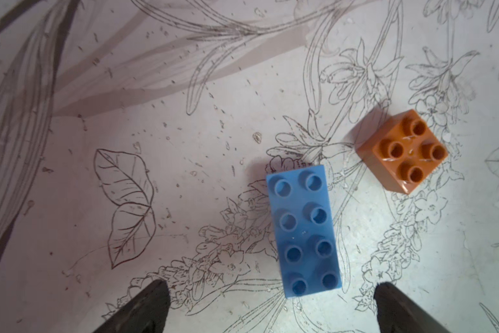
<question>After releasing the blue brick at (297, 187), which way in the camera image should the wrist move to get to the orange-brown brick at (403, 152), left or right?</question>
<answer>Right.</answer>
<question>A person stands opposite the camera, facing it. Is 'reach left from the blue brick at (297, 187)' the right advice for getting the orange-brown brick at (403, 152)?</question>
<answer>Yes.</answer>
